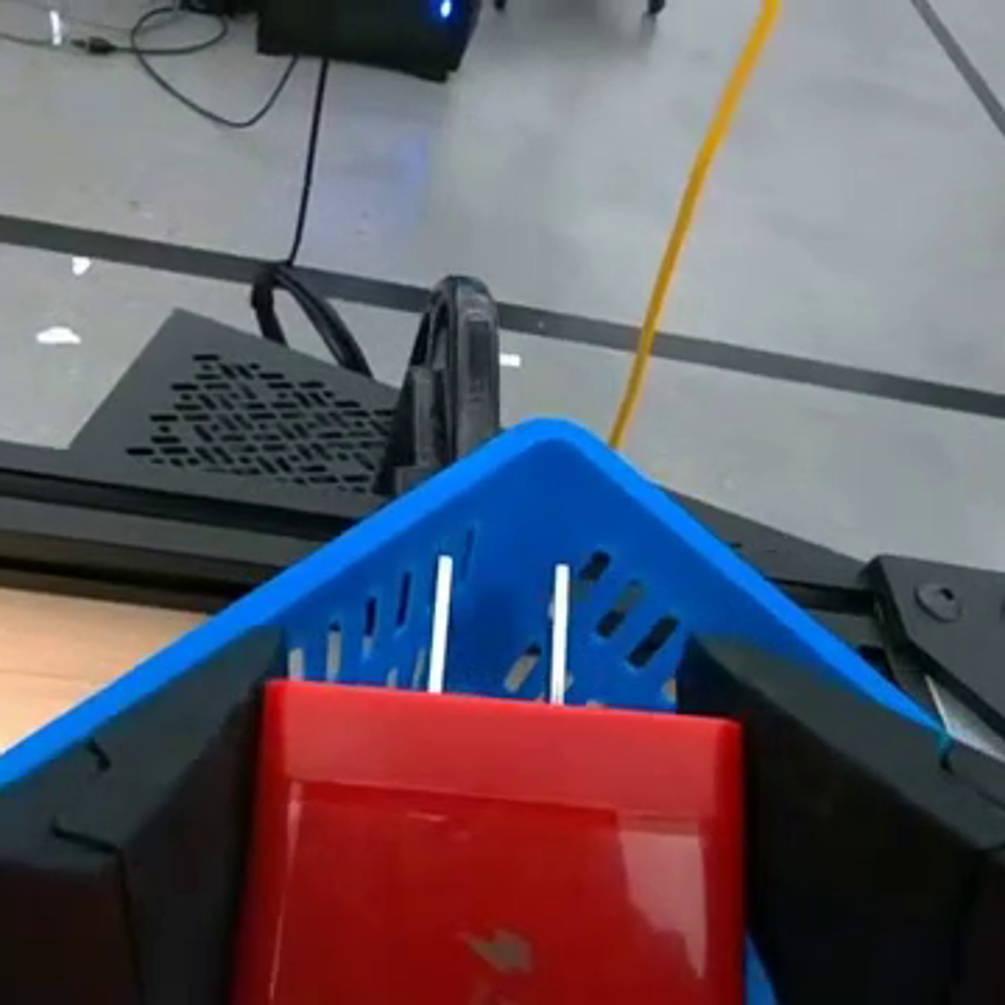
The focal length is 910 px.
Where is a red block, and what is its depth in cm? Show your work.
Location: (498, 838)
Edge pixels: (255, 844), (741, 844)
Size in pixels = 741 - 255 = 486 px
True size ≈ 4.2 cm
Distance = focal length * true size / size in pixels = 910 * 4.2 / 486 = 7.9 cm
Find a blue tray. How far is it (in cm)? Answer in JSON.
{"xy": [568, 531], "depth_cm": 13.6}
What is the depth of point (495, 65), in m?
2.046
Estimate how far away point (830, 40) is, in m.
2.585
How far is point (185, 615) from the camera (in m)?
0.168
